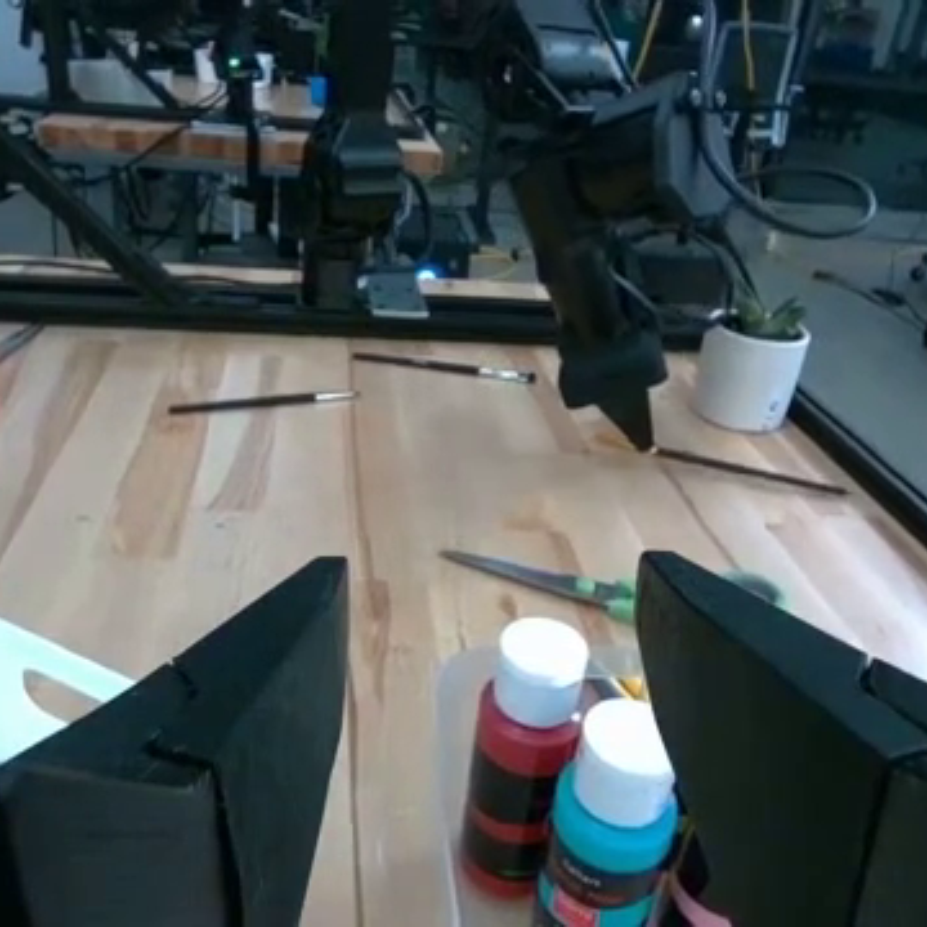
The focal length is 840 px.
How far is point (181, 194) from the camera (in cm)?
174.7
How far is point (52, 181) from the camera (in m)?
0.649
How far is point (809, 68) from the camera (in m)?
4.583
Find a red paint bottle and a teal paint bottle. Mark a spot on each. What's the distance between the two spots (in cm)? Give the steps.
Red paint bottle: pixel (529, 696), depth ≈ 24.2 cm
Teal paint bottle: pixel (616, 812), depth ≈ 22.7 cm
Difference in the image plane ≈ 3.5 cm
Depth difference = 24.2 - 22.7 = 1.5 cm
Distance = √(difference in the image plane² + depth difference²) = √(3.5² + 1.5²) = 3.8 cm
